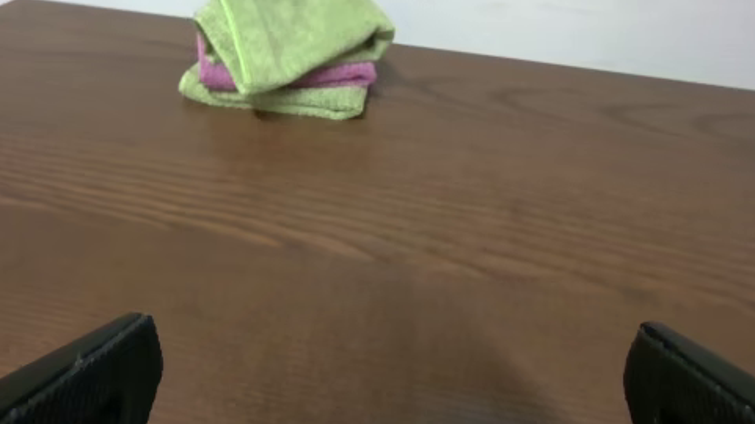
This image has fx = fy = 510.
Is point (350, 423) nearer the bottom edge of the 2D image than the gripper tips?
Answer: yes
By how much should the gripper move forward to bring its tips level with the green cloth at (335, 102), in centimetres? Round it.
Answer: 37
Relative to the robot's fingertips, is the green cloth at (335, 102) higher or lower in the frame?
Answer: higher
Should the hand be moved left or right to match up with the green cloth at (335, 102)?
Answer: left
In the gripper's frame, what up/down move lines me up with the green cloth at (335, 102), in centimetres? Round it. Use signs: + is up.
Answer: -8
